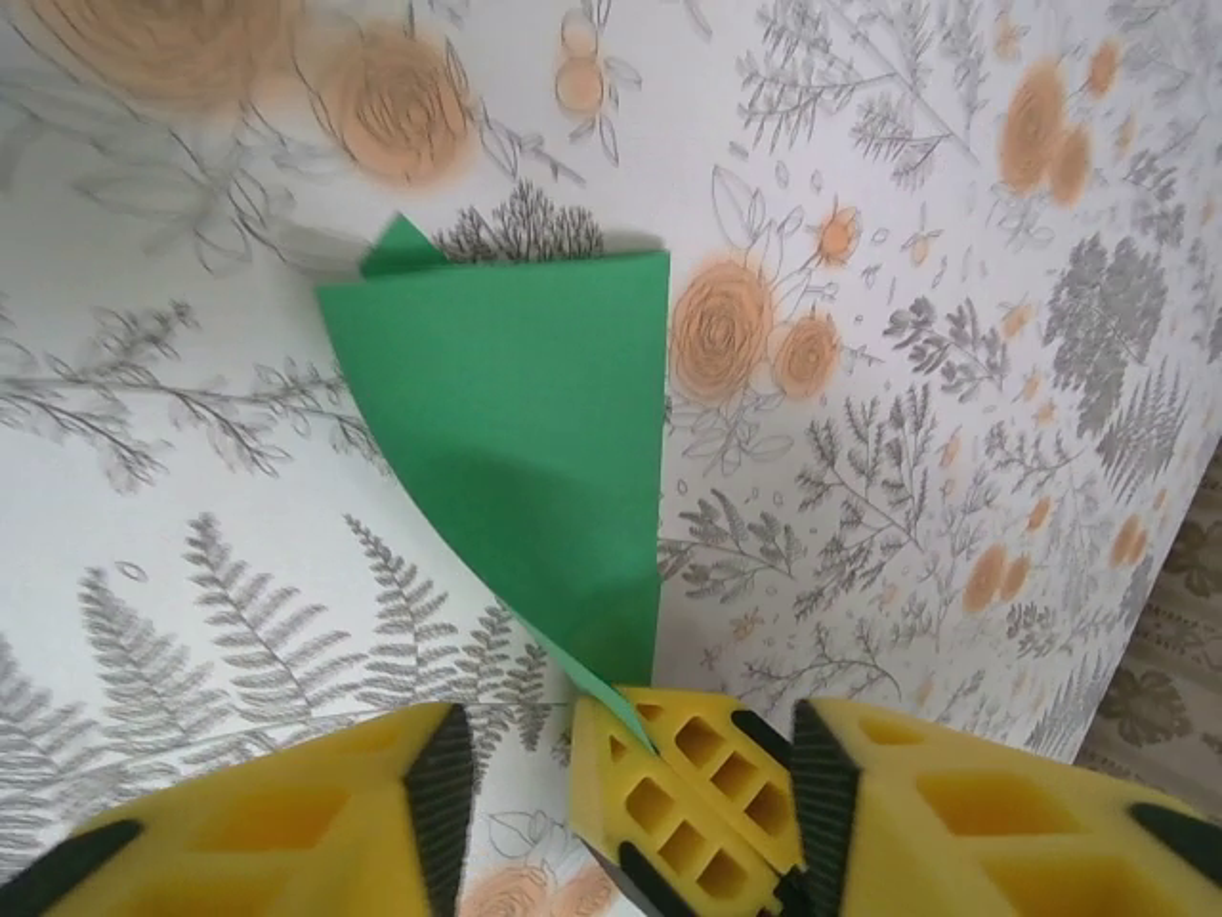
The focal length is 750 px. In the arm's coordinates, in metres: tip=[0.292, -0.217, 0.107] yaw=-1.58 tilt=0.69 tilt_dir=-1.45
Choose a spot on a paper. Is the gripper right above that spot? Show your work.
Paper: pixel (506, 381)
Spot straight below the gripper: (356, 501)
Offset right in the image ≈ 0.036 m
Offset up in the image ≈ 0.021 m
Image right, in the arm's axes = (cos(yaw), sin(yaw)) = (cos(-1.58), sin(-1.58)) = (-0.009, -1.000)
Image up, in the arm's axes = (-sin(yaw), cos(yaw)) = (1.000, -0.009)
Move = offset right × image right + offset up × image up = 0.036 × (-0.009, -1.000) + 0.021 × (1.000, -0.009) = (0.021, -0.036) m
Target = tip + move = (0.292, -0.217) + (0.021, -0.036) = (0.313, -0.253) m
Distance to move = √(0.021² + (-0.036)²) = 0.042 m
Lined up (within 0.02 m)? 0.042 ≥ 0.02, so no
